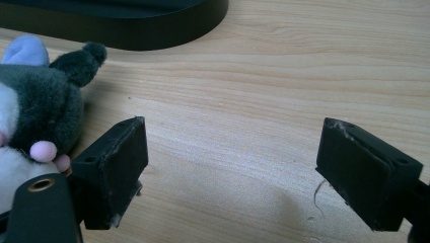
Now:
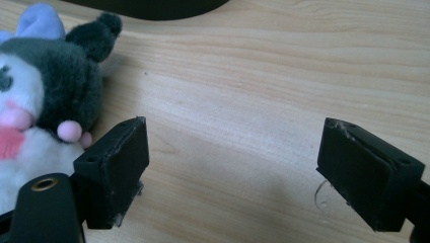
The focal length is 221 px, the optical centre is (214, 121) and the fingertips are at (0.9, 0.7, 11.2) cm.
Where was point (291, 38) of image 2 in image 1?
[269, 61]
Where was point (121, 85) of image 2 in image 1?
[104, 110]
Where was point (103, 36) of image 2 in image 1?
[86, 63]
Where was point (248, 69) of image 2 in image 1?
[229, 90]
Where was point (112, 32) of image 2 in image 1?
[95, 60]
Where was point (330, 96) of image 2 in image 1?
[309, 111]
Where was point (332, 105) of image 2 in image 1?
[312, 120]
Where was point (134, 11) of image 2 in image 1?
[121, 42]
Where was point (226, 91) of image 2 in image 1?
[207, 111]
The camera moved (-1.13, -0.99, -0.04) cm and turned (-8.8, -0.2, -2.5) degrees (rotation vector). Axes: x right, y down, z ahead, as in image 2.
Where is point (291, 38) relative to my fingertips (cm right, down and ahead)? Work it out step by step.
Match in image 1: (269, 61)
Lens distortion: small
With the camera's turn undone = (269, 61) rotated by (8.8, 0.2, 2.5) degrees = (276, 25)
Disparity in x = 276 − 291 = -15 px
Pixels from centre = 276 − 214 = 62 px
Depth = (focal length × move right − pixels from centre × move ahead) / disparity = (221 × (-1.13) − 62 × (-0.04)) / (-15) = (-249.73 − (-2.48)) / (-15) = -247.25 / (-15) = 16.5 cm
Right of the camera = (x − centre x) × depth / focal length = (291 − 214) × 16.5 / 221 = 5.7 cm
Down from the camera = (y − centre y) × depth / focal length = (38 − 121) × 16.5 / 221 = -6.2 cm
From the fingertips = (right, down, depth) − fingertips = (5.7, -6.2, 16.5) − (0.9, 0.7, 11.2) = (4.8, -6.9, 5.3) cm
Would the fingertips close on that exact spot? no
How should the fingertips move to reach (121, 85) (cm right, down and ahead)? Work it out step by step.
Match in image 1: (104, 110)
Lens distortion: small
With the camera's turn undone = (104, 110) rotated by (8.8, 0.2, 2.5) degrees = (104, 71)
Disparity in x = 104 − 121 = -17 px
Pixels from centre = 104 − 214 = -110 px
Depth = (focal length × move right − pixels from centre × move ahead) / disparity = (221 × (-1.13) − (-110) × (-0.04)) / (-17) = (-249.73 − 4.4) / (-17) = -254.13 / (-17) = 14.9 cm
Right of the camera = (x − centre x) × depth / focal length = (121 − 214) × 14.9 / 221 = -6.3 cm
Down from the camera = (y − centre y) × depth / focal length = (85 − 121) × 14.9 / 221 = -2.4 cm
From the fingertips = (right, down, depth) − fingertips = (-6.3, -2.4, 14.9) − (0.9, 0.7, 11.2) = (-7.2, -3.1, 3.7) cm
Would the fingertips close on that exact spot? no
